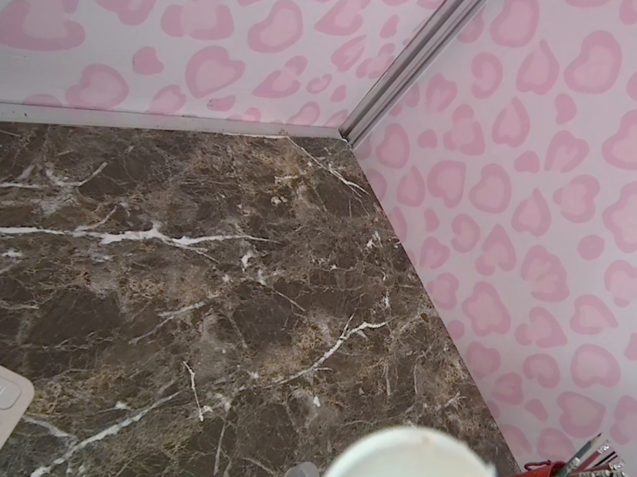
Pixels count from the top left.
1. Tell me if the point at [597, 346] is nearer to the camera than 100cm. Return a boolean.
true
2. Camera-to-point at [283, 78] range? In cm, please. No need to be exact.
67
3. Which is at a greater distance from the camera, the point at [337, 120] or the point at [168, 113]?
point at [337, 120]
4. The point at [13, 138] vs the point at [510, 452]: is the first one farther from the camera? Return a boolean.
false
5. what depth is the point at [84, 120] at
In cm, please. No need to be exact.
55
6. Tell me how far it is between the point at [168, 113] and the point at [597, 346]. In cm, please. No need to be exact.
65
